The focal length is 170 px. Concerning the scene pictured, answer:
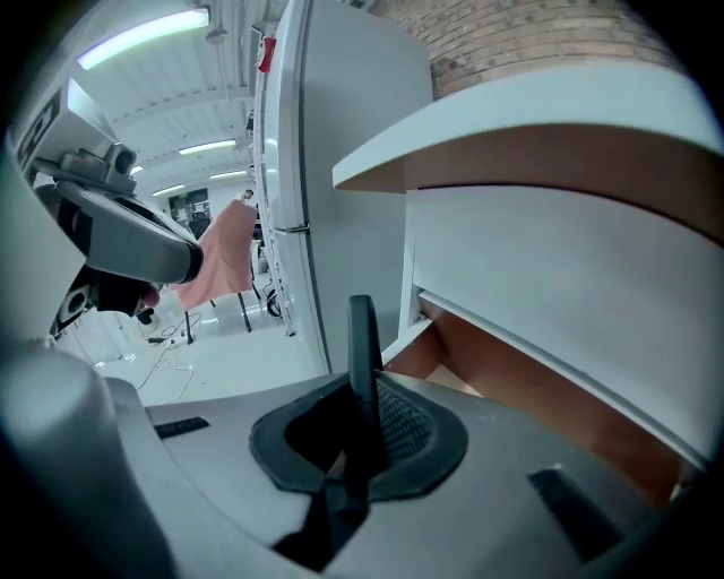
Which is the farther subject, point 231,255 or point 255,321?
point 255,321

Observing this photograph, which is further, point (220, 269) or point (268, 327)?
point (268, 327)

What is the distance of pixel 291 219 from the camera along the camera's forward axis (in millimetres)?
362

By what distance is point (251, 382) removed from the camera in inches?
29.64

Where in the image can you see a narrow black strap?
(362, 335)

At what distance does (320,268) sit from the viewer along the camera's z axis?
460 millimetres

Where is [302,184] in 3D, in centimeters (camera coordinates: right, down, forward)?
(-14.1, -24.4, 35.2)

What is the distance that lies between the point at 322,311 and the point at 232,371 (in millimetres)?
808

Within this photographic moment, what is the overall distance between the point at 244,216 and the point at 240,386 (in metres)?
1.02

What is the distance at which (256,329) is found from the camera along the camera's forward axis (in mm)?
1145

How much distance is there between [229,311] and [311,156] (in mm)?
1603

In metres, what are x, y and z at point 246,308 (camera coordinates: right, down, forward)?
(-1.085, 0.179, 1.404)

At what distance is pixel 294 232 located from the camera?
37.5cm

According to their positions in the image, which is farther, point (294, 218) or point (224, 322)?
point (224, 322)

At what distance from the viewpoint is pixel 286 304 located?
0.98 meters

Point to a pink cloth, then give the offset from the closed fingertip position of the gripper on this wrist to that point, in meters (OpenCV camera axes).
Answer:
(220, 260), offset (-0.868, -0.227, 0.756)

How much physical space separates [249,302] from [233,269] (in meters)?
0.66

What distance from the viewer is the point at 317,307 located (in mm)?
497

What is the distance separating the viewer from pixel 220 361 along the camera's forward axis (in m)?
0.85
